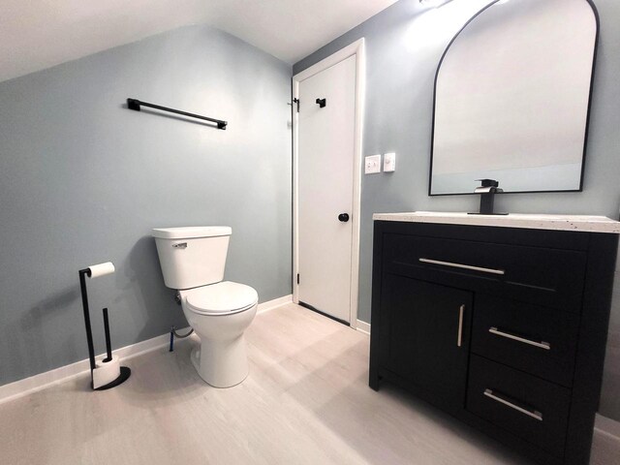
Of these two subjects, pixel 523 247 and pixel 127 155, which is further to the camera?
pixel 127 155

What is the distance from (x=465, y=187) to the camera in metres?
1.32

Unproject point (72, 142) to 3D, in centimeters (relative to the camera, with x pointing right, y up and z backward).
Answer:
(-119, 45, -126)

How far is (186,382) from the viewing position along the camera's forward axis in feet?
4.32

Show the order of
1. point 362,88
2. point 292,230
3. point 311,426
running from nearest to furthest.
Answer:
point 311,426 < point 362,88 < point 292,230

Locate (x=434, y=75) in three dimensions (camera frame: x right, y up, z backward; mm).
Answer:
(692, 875, -1401)

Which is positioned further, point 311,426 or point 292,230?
point 292,230

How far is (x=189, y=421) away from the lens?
1072mm

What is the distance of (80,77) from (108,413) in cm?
160

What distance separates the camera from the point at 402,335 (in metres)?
1.13

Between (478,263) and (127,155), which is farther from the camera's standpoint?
(127,155)

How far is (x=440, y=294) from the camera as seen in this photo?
3.31 ft

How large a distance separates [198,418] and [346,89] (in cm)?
208

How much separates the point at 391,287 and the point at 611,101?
108 cm

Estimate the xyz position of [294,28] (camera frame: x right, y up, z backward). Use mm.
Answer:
(-109, 1386, -1713)

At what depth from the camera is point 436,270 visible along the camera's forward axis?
1015 millimetres

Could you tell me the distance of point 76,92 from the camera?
126cm

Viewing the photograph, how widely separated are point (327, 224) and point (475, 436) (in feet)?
4.65

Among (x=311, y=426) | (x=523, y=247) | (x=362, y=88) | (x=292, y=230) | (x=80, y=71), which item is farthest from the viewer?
(x=292, y=230)

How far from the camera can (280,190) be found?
216 centimetres

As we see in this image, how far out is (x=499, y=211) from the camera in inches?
47.6

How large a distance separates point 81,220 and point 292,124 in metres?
1.60

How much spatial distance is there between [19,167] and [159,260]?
736mm
